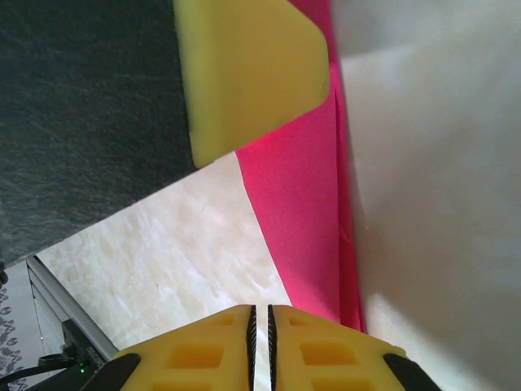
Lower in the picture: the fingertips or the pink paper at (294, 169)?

the fingertips

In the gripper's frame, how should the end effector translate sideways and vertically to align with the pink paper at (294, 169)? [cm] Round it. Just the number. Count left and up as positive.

[-1, 3]

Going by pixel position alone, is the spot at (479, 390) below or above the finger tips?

below

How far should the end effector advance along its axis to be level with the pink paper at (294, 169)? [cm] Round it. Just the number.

4

